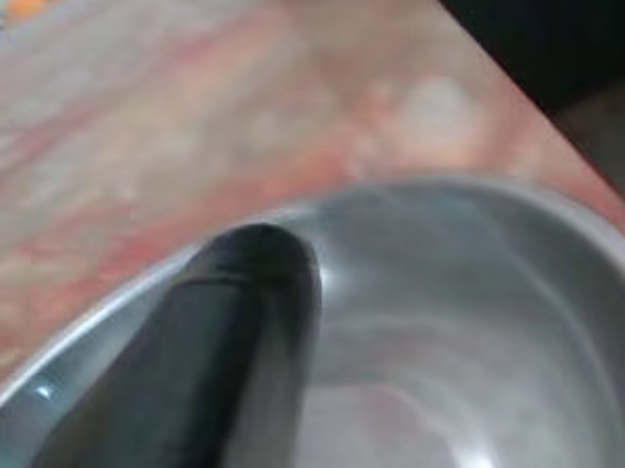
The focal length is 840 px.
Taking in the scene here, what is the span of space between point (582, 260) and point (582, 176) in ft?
0.249

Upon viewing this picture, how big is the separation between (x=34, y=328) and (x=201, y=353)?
301mm

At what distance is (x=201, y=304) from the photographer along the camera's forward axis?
7.6 centimetres

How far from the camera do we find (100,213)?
0.410 meters

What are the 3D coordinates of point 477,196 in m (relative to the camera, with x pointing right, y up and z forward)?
(0.041, 0.009, 0.199)

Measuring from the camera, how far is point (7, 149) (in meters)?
0.558

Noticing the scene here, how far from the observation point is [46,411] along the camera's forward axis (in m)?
0.229

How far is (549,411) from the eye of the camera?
0.542ft

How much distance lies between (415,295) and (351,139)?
144 mm

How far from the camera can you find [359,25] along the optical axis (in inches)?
18.32

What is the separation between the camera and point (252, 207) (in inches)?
13.20

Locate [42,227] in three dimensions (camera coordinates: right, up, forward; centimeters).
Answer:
(-13.4, 0.2, 43.5)

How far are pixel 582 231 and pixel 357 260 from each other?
72 mm

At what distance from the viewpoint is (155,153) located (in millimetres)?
443

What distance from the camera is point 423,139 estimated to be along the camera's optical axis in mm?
309

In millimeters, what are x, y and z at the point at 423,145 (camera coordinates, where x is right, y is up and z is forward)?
(42, 33, 304)
